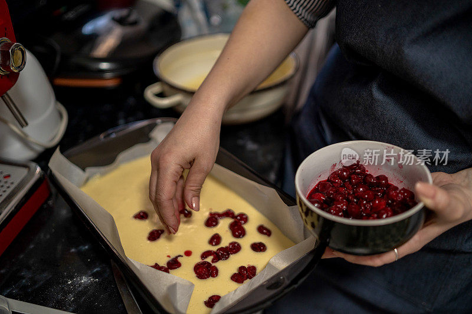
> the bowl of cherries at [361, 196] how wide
Approx. 13.6 centimetres.
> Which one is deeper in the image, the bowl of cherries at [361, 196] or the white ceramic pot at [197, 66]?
The white ceramic pot.
